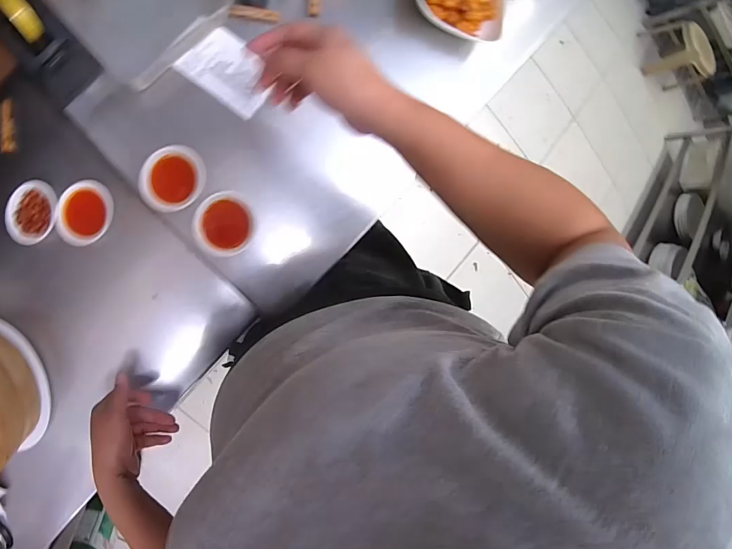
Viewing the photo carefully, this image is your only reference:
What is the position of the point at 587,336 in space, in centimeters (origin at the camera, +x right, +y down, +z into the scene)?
(9.2, 2.6, 15.6)

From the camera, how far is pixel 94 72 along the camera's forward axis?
0.37 meters

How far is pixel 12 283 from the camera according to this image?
110.5 cm

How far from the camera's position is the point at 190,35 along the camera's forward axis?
421mm

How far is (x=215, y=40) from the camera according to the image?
0.44m

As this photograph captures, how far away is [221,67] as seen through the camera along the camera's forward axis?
1.489 ft

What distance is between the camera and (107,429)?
36.3 centimetres

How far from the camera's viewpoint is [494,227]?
32.3 centimetres

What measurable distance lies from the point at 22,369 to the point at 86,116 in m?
0.33

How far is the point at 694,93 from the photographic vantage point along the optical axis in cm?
195.3

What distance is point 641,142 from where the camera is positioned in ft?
6.08

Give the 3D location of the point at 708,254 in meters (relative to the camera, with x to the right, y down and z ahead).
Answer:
(1.474, -0.071, 1.352)

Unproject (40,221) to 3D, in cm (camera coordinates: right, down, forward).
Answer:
(-39.0, -6.2, 39.2)

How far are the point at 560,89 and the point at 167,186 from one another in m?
1.85
